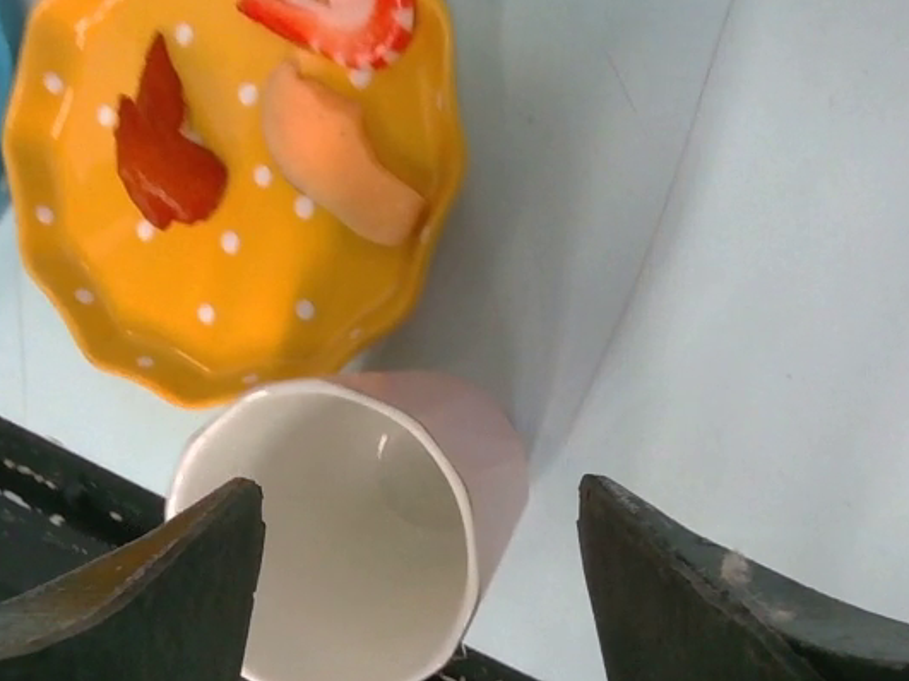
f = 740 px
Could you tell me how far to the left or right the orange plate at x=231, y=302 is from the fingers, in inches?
3.0 inches to the left
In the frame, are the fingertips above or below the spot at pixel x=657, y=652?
Above
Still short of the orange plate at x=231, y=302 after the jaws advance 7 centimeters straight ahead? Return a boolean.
True
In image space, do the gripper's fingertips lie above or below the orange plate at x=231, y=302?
Below
